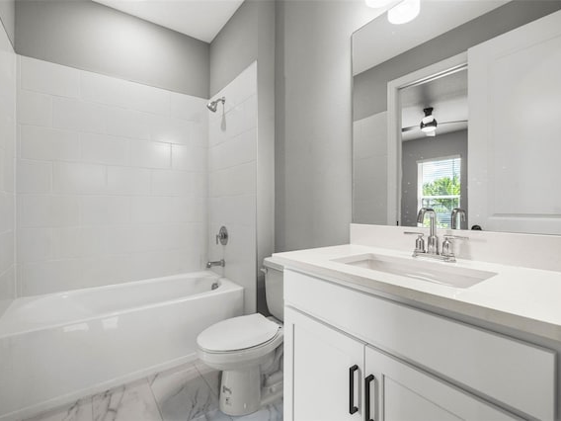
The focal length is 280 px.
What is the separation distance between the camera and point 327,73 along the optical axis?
5.44 ft

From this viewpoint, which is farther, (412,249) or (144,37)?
(144,37)

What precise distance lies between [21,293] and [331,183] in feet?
7.12

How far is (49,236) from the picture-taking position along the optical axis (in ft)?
6.36

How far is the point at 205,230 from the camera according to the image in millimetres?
2651

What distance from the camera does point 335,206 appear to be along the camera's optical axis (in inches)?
64.4

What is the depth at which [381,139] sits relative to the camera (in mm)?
1397

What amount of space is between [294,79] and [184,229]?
1.57 meters

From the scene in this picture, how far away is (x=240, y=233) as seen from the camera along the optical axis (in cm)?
217

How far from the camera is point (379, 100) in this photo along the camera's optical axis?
55.4 inches

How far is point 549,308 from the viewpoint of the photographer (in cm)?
56

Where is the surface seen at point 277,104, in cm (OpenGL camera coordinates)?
(-3, 79, -207)

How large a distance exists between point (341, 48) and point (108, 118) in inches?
71.1

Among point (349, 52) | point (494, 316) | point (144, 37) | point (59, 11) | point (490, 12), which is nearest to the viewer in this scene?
point (494, 316)

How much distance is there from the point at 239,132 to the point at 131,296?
1555 mm

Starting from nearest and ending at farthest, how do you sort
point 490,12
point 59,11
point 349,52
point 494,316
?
point 494,316 < point 490,12 < point 349,52 < point 59,11

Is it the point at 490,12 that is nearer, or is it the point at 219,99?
the point at 490,12

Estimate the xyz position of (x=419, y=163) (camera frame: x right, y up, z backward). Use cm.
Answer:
(62, 21, -126)

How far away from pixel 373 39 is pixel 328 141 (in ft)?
1.80

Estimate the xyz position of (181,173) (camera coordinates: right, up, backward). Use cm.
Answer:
(-90, 33, -250)

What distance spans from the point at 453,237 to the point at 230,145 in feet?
5.73

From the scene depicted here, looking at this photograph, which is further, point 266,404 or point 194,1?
point 194,1

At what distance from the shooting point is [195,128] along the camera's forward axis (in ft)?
8.48
